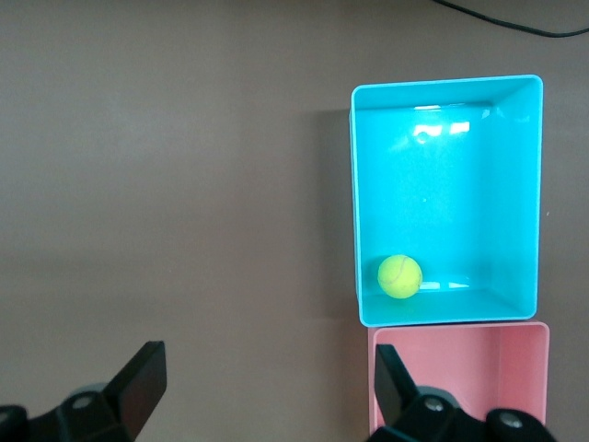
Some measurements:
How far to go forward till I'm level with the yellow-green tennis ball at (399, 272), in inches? 14.0 in
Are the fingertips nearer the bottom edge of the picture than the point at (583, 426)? No
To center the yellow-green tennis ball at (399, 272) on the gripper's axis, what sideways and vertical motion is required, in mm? Right by 166 mm, then down by 55 mm
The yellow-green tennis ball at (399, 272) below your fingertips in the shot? No
